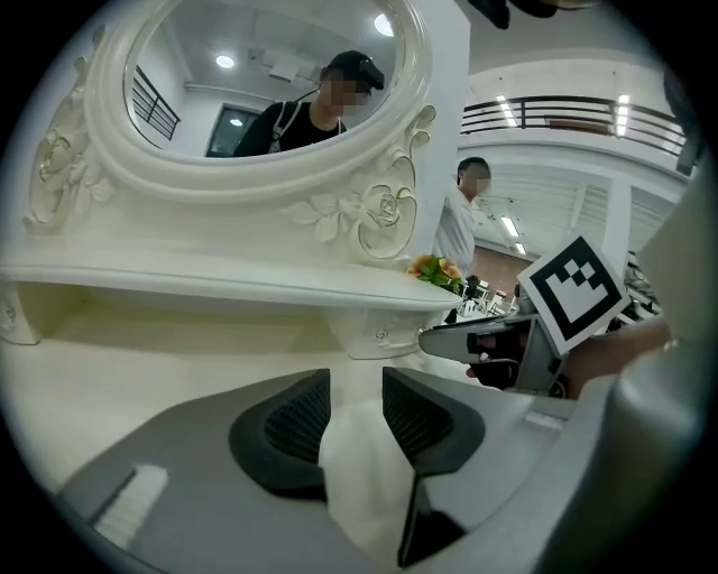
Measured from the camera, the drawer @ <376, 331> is 17.9 cm away.
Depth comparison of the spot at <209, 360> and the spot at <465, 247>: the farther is the spot at <465, 247>.
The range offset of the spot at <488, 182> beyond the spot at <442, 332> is 55.9 cm.
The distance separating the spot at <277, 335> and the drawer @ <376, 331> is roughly 11.6 cm.
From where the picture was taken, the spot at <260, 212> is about 15.7 cm away.
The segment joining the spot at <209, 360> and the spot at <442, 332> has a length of 23.3 cm.
